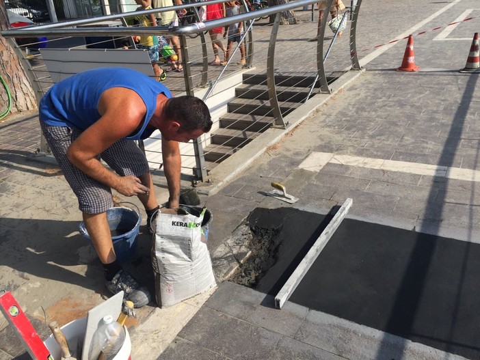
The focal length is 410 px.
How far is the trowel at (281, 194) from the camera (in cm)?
368.2
